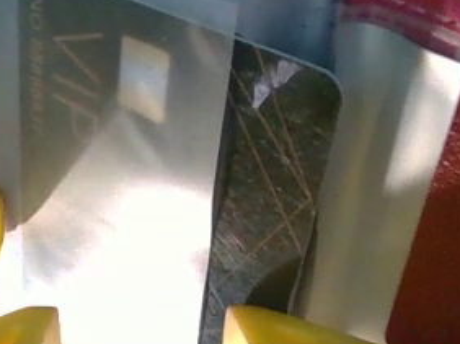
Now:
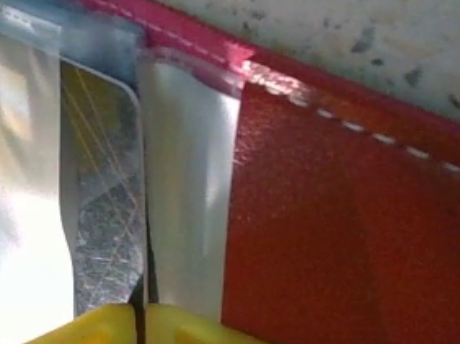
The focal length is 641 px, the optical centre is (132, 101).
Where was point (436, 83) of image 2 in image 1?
out of view
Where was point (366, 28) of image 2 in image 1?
out of view
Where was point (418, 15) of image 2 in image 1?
out of view
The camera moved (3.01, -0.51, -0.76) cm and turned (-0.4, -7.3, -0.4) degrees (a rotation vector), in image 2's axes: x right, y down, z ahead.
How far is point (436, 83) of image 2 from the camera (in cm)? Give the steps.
Match in image 1: out of view, so can't triangulate
Estimated depth ~ 5.5 cm
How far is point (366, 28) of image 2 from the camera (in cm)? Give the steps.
Match in image 1: out of view, so can't triangulate
Estimated depth ~ 5.9 cm
